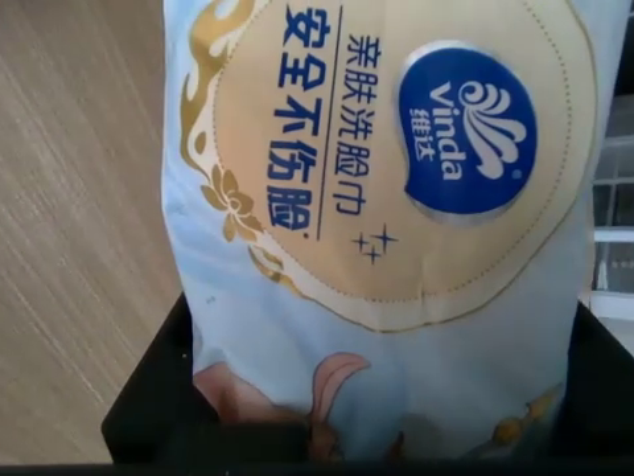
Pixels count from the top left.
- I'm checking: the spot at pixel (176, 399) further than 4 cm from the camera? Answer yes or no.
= yes
